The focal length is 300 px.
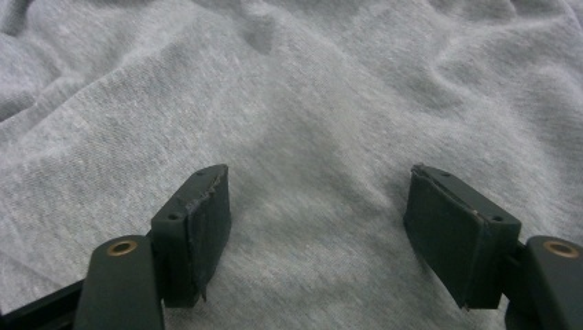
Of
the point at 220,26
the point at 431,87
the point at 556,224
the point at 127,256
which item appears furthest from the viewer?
the point at 220,26

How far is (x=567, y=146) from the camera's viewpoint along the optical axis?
122mm

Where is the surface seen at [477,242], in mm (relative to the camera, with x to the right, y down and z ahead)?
(43, 18, 68)

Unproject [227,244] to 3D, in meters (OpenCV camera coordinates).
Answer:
(-0.022, 0.027, 0.104)

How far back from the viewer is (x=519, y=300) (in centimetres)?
6.4

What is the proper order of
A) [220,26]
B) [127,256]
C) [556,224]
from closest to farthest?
[127,256]
[556,224]
[220,26]

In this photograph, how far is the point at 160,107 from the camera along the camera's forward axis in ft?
0.421

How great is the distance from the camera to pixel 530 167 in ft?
0.388

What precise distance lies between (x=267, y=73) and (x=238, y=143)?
4.1cm

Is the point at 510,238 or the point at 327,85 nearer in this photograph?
the point at 510,238

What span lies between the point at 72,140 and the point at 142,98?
0.032m

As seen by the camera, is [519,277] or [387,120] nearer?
[519,277]

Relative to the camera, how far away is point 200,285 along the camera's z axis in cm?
7.3

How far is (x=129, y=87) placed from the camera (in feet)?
0.424

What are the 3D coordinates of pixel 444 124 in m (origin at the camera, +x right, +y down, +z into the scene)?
(0.065, -0.018, 0.126)

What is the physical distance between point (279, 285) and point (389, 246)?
0.131ft

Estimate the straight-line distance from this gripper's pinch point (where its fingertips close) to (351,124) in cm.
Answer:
3.3

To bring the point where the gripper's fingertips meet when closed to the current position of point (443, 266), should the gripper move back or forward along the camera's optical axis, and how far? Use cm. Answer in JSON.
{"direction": "back", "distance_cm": 3.2}

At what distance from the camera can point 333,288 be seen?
9.6cm

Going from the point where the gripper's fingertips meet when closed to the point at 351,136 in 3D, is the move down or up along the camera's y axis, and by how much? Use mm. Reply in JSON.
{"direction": "up", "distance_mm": 20}

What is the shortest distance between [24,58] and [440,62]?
0.209 metres

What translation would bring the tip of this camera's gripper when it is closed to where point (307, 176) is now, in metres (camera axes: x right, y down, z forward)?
(-0.002, -0.004, 0.006)

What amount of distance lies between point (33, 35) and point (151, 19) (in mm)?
63

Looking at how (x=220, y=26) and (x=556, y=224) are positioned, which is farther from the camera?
(x=220, y=26)

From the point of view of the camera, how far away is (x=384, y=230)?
0.107 meters

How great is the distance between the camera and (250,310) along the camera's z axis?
0.094m
